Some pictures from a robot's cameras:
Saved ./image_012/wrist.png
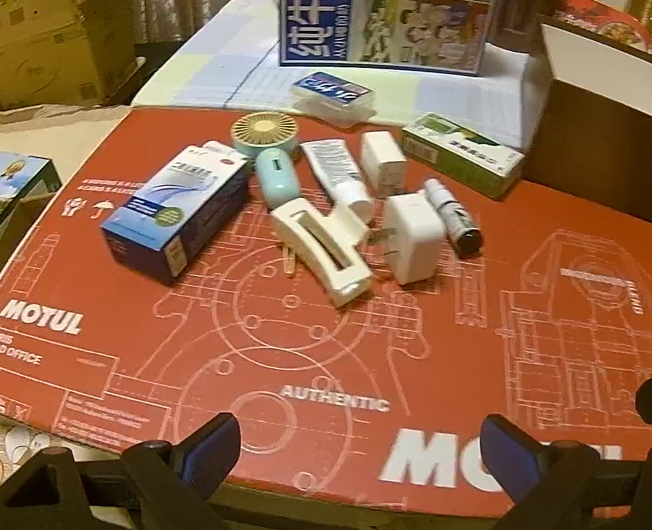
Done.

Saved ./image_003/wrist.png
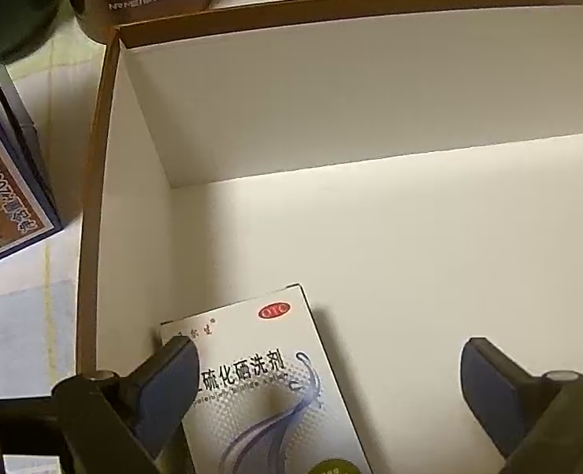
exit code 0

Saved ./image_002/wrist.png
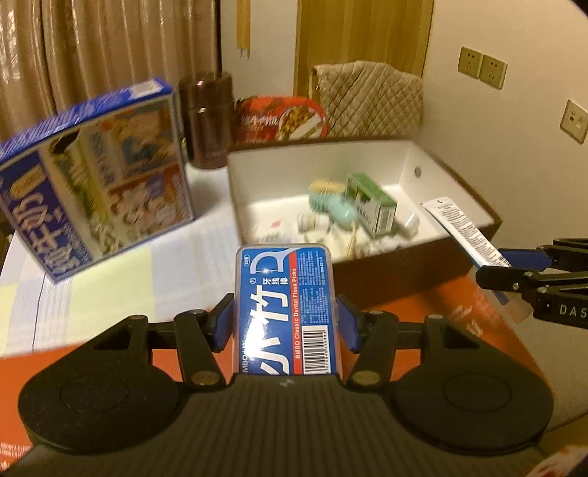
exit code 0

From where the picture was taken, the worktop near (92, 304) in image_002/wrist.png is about 31 cm away.
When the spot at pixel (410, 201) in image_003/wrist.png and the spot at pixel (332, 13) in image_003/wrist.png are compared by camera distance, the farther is the spot at pixel (410, 201) in image_003/wrist.png.
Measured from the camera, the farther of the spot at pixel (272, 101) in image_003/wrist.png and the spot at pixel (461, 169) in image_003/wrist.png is the spot at pixel (461, 169) in image_003/wrist.png.
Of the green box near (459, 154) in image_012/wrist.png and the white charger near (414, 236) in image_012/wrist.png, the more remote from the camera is the green box.
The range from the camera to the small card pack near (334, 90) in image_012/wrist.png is 48 cm.
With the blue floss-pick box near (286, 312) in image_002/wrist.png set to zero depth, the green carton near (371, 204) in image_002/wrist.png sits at 26 cm.
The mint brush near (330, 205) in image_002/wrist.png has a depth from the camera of 41 cm.
